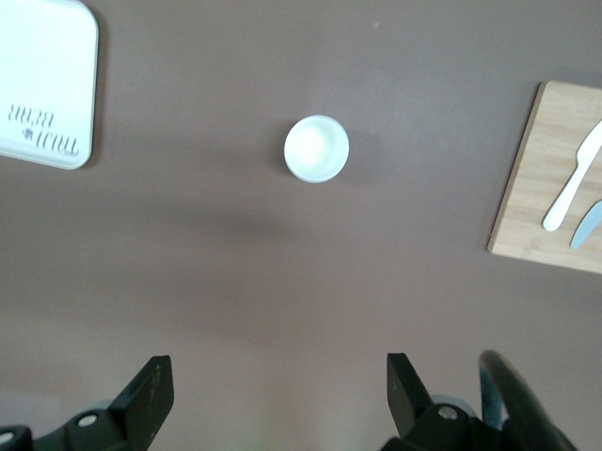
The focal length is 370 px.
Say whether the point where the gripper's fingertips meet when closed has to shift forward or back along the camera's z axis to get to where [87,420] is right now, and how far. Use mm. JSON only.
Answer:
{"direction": "back", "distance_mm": 61}

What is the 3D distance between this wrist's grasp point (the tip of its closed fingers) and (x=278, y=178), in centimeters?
38.5

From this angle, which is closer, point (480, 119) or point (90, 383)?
point (480, 119)

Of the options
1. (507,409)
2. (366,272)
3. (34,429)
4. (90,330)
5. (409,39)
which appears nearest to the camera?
(507,409)

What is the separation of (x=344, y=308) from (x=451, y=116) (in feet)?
1.050

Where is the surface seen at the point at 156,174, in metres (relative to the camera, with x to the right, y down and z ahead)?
(-0.215, -0.077, 0.532)

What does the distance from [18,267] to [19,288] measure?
3.8cm

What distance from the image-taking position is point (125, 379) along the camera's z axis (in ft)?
2.053

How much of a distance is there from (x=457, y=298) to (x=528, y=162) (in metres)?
0.220

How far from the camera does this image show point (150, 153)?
52.5 cm

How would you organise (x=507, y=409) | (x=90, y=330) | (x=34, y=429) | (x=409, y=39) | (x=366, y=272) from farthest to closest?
(x=34, y=429) → (x=90, y=330) → (x=366, y=272) → (x=409, y=39) → (x=507, y=409)

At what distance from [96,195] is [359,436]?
589 mm

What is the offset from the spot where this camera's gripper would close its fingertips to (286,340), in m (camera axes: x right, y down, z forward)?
(-0.017, 0.125, 0.427)

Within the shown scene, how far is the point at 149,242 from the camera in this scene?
55.9 centimetres

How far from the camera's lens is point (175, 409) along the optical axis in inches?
25.07

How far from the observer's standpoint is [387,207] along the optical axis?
52.8 centimetres

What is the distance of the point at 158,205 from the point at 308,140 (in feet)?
0.819

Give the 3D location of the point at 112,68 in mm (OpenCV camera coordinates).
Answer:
(-263, -219, 497)

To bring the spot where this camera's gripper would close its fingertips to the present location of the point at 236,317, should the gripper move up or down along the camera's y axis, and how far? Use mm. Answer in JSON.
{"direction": "down", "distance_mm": 85}

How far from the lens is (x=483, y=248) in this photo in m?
0.536

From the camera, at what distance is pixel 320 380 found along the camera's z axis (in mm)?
606

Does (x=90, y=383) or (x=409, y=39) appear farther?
(x=90, y=383)

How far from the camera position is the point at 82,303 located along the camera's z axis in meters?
0.592

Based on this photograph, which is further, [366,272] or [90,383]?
[90,383]

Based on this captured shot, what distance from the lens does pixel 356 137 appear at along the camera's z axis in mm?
506

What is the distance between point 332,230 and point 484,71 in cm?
29.5

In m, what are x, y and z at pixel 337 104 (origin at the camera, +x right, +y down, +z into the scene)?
(0.046, -0.167, 0.496)
